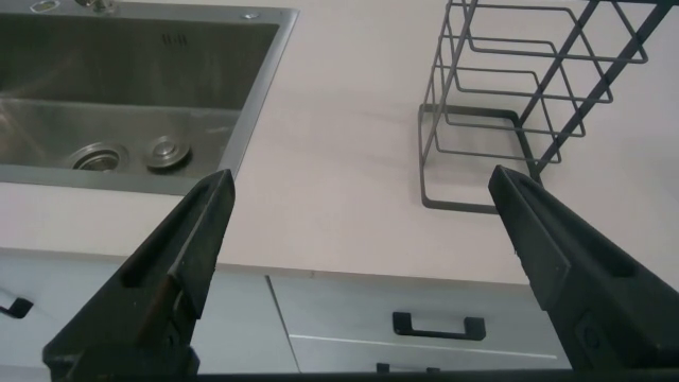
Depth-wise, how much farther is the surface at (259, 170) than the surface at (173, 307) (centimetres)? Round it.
27 centimeters
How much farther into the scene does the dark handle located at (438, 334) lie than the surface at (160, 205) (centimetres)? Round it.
6 centimeters
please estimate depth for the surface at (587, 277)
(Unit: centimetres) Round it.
8 centimeters
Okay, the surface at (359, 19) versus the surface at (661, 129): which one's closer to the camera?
The surface at (661, 129)
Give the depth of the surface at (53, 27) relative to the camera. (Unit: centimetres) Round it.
54 centimeters
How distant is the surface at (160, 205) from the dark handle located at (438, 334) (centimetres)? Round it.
32 centimeters
